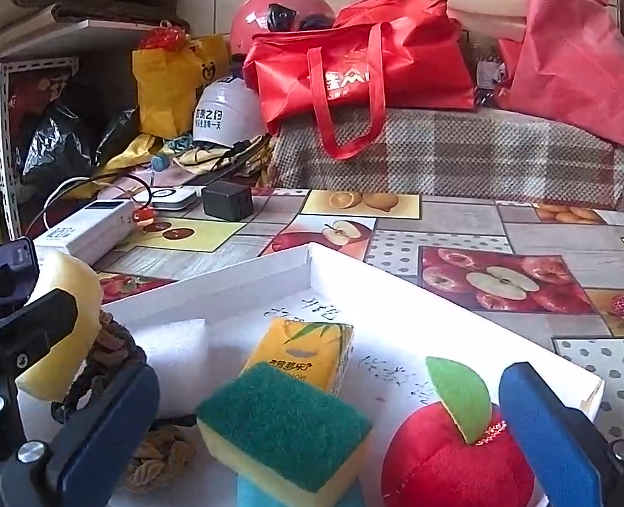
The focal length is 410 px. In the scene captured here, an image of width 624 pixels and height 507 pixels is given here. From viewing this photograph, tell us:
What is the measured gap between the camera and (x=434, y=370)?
6.35 inches

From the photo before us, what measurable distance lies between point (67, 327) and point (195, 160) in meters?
0.769

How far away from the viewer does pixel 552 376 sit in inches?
7.22

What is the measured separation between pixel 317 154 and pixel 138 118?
19.30 inches

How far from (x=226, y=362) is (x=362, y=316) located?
4.14 inches

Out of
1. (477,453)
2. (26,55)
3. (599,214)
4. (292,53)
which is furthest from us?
(26,55)

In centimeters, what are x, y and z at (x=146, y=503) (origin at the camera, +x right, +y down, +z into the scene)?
(-7.9, 11.8, 15.5)

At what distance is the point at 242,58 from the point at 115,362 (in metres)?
0.790

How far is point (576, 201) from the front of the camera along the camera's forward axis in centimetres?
56.6

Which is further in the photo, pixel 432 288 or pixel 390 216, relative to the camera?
pixel 390 216

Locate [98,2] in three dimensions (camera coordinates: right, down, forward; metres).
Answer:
(-0.496, -0.566, 0.705)

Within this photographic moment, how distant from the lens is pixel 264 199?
0.580 meters

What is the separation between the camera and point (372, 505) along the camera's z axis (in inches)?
6.20

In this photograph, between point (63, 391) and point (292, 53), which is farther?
point (292, 53)

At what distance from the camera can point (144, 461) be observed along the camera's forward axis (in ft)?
0.498

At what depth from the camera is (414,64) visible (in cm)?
59.0

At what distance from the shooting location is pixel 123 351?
6.96 inches

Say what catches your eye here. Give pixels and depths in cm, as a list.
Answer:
- yellow tissue pack (301,350): 22.1 cm
- desk (565,222): 45.6 cm
- red plush apple (456,476): 12.5 cm
- green-topped yellow sponge (284,436): 13.4 cm
